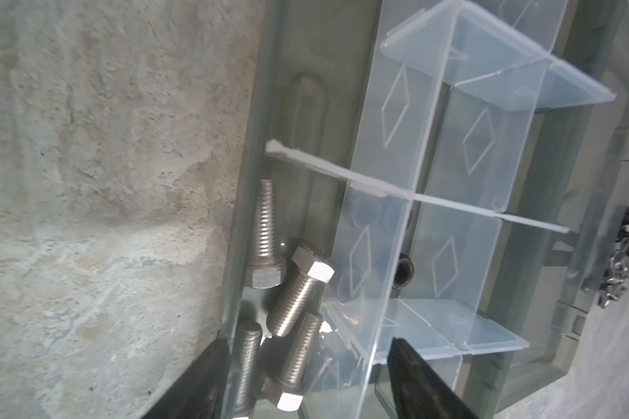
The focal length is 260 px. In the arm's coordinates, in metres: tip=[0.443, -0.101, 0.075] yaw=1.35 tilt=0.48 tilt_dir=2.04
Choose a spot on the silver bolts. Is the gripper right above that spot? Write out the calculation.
Silver bolts: pixel (296, 294)
Where the gripper would land: (270, 275)
Offset right in the picture ~ 0.012 m
Offset up in the picture ~ -0.006 m
Picture right, in the arm's axes = (cos(yaw), sin(yaw)) = (cos(1.35), sin(1.35)) = (0.219, 0.976)
Picture up, in the arm's axes = (-sin(yaw), cos(yaw)) = (-0.976, 0.219)
Move = offset right * picture right + offset up * picture up = 0.012 * (0.219, 0.976) + (-0.006) * (-0.976, 0.219) = (0.008, 0.010) m
Goal = tip + move = (0.443, -0.101) + (0.008, 0.010) = (0.451, -0.091) m
Distance to move = sqrt(0.008**2 + 0.010**2) = 0.013 m
Lined up (within 0.02 m)? 0.013 < 0.02, so yes
